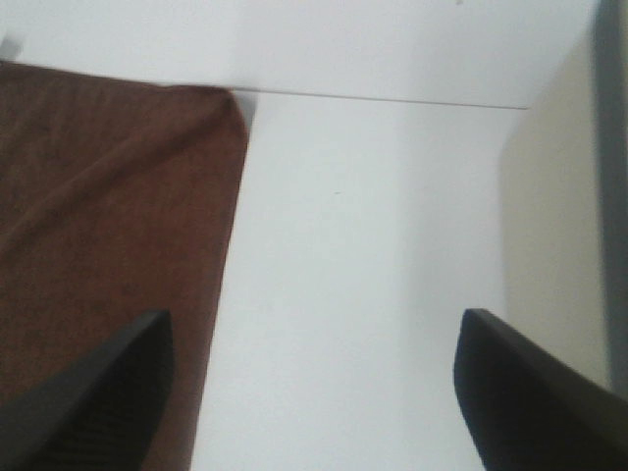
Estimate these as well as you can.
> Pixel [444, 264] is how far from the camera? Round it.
About 0.39 metres.
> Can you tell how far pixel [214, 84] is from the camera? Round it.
About 0.44 metres.
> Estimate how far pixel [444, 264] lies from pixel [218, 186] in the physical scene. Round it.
About 0.20 metres.
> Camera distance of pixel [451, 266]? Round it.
About 0.39 metres.
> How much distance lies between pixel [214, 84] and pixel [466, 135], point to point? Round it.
About 0.22 metres.
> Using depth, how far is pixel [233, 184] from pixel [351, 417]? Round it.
About 0.21 metres.
